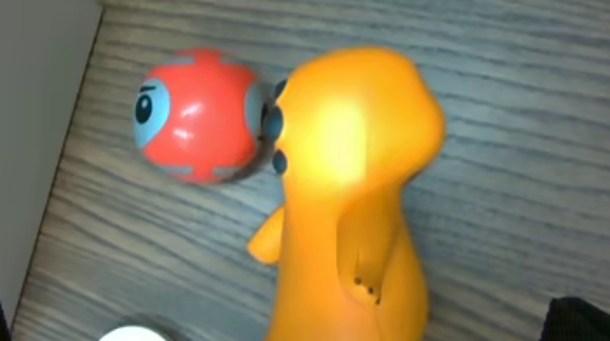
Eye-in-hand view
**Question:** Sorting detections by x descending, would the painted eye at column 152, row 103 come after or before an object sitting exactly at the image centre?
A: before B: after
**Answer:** B: after

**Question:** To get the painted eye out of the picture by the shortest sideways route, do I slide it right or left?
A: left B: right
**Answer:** A: left

